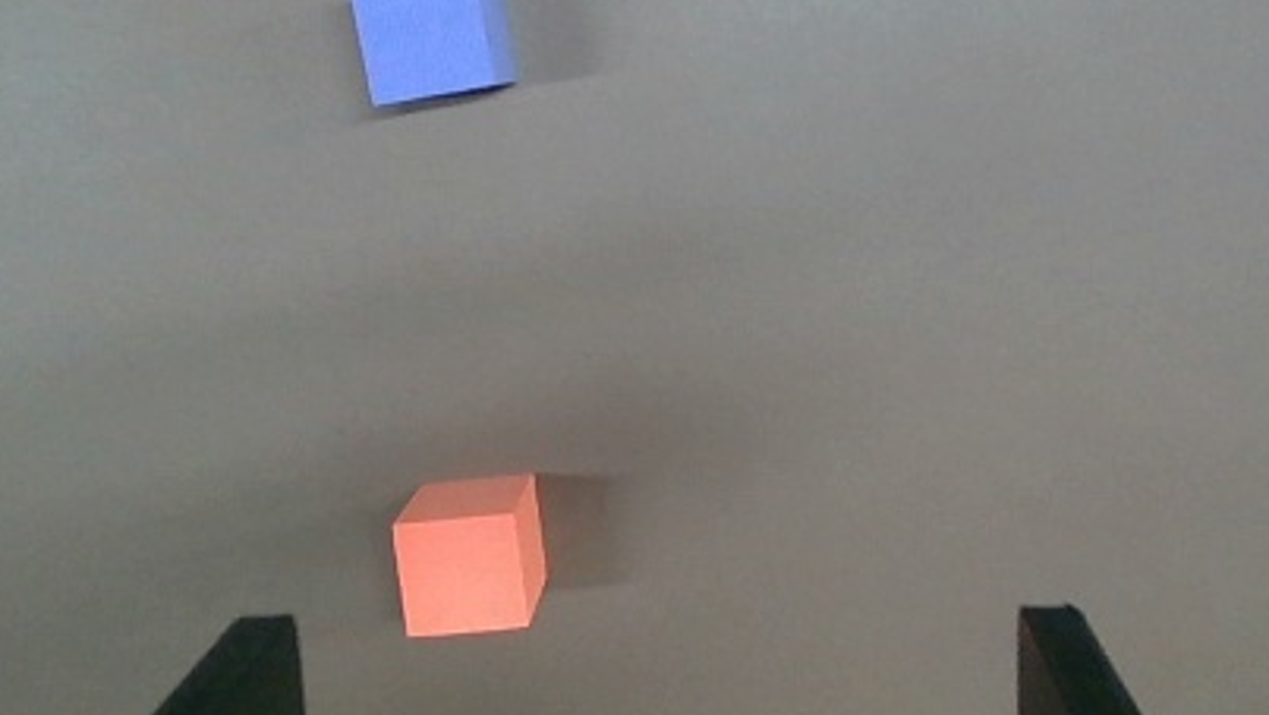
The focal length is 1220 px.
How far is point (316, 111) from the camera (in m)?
0.639
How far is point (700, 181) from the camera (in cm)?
64.4
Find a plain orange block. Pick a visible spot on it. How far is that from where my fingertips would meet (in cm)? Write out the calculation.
Where the fingertips would meet: at (661, 631), depth: about 16.4 cm
Plain orange block: at (464, 537), depth: about 60.5 cm
Ahead = object depth - fingertip depth = 60.5 - 16.4 = 44.1 cm
Right of the fingertips: about -12.7 cm
Down from the fingertips: about 11.4 cm
Distance = sqrt(ahead^2 + right^2 + down^2) = sqrt(44.1^2 + (-12.7)^2 + 11.4^2) = 47.3 cm
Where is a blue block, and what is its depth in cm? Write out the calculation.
Location: (429, 23)
Edge pixels: (361, 44), (504, 20)
Apparent span = sqrt((504 - 361)^2 + (44 - 20)^2) = 145 px
True span: about 6.8 cm
Distance = focal length * true span / apparent span = 1220 * 6.8 / 145 = 57.2 cm
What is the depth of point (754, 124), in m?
0.640
